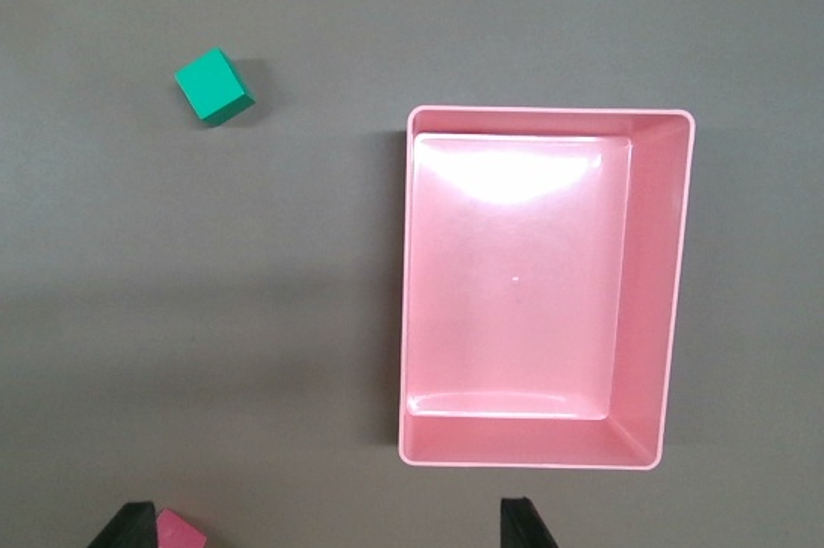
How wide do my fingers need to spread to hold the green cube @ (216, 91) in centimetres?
around 5.2 cm

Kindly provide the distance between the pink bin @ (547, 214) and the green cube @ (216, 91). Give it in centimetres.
around 34.4 cm

